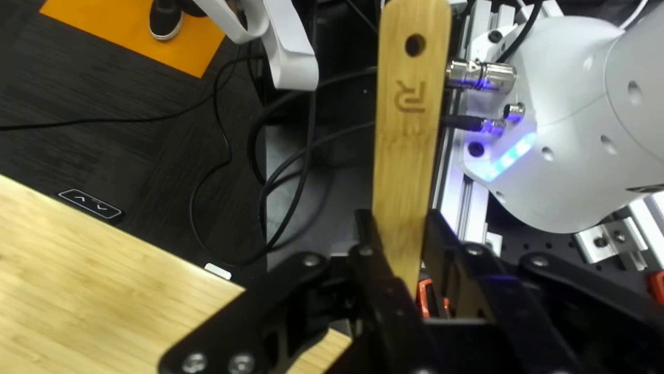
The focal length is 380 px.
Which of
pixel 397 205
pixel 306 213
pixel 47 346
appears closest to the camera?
pixel 397 205

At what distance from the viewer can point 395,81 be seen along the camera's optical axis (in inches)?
5.32

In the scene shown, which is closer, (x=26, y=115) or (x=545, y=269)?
(x=545, y=269)

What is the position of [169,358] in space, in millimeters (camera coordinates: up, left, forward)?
(-36, 35, 81)

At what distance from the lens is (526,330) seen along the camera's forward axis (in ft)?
0.272

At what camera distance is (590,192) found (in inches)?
11.69

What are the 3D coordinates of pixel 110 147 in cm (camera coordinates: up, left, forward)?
(12.4, 70.2, 121.4)

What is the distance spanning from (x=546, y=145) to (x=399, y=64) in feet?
0.706

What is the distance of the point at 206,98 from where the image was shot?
1280 mm

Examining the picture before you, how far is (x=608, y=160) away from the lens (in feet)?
0.866

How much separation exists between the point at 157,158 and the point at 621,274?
1194 mm

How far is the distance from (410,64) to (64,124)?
141.2cm

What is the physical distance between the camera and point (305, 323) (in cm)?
12.0

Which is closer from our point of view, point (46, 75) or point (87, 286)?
point (87, 286)

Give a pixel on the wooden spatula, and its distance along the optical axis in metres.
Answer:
(407,140), 0.144 metres

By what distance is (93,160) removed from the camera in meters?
1.199

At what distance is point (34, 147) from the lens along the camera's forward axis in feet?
3.929

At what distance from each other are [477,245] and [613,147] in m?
0.191
